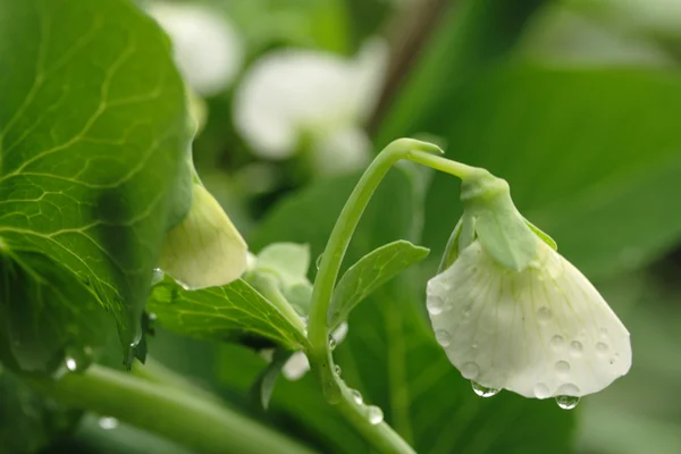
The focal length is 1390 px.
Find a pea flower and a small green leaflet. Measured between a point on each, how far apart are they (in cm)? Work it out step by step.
Pea flower: at (520, 308), depth ≈ 15.1 cm
Small green leaflet: at (224, 314), depth ≈ 16.7 cm
Gap across the image ≈ 3.4 cm
Depth gap = 16.7 − 15.1 = 1.6 cm
Total distance = √(gap across the image² + depth gap²) = √(3.4² + 1.6²) = 3.8 cm
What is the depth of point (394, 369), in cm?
22.1
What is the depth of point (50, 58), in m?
0.141
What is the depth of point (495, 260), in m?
0.150
